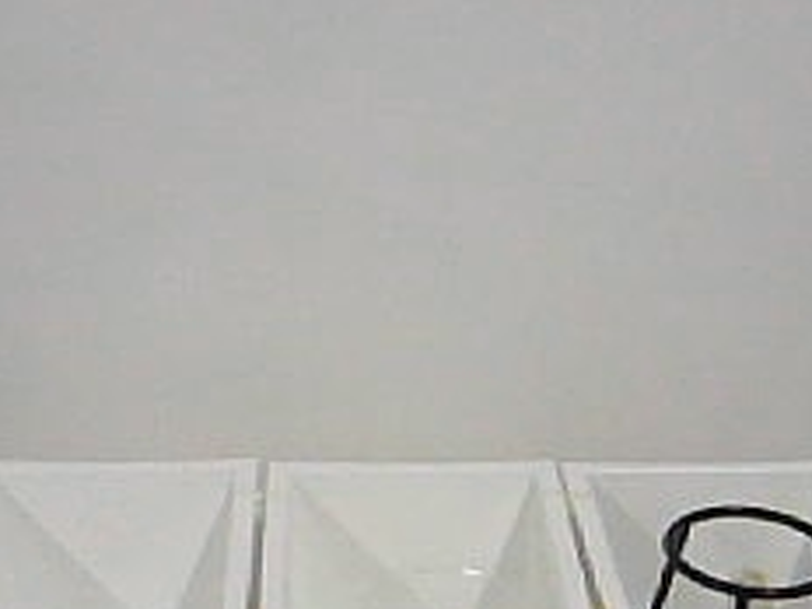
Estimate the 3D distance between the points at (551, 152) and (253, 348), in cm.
19.6
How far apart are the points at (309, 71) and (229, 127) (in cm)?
5.2
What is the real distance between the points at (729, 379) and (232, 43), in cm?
33.0
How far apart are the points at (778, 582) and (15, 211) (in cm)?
45.5
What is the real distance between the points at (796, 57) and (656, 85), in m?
0.074
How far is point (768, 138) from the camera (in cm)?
91.1
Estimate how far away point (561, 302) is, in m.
0.948
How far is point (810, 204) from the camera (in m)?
0.923
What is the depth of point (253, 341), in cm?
95.6
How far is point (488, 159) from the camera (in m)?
0.914
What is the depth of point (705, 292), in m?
0.944
